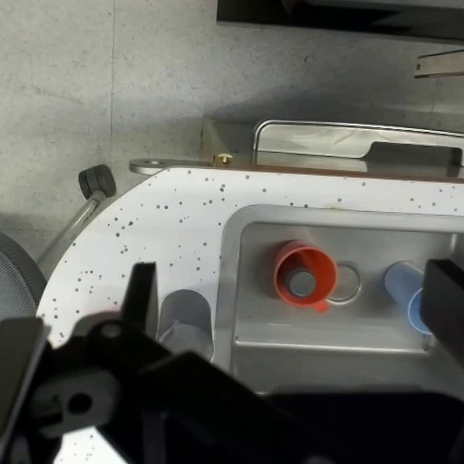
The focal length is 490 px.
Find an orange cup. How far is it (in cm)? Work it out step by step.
Location: (302, 257)
Endpoints: (275, 265), (335, 286)
Span in pixels = sqrt((335 - 275)^2 + (286 - 265)^2) = 64 px
Actual span: about 5.7 cm
Distance from the camera = focal length * actual span / span in pixels = 490 * 5.7 / 64 = 43.6 cm
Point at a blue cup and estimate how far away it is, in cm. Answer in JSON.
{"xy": [403, 275], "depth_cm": 45.8}
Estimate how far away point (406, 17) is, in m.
0.757
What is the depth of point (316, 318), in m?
0.489
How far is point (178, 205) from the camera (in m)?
0.398
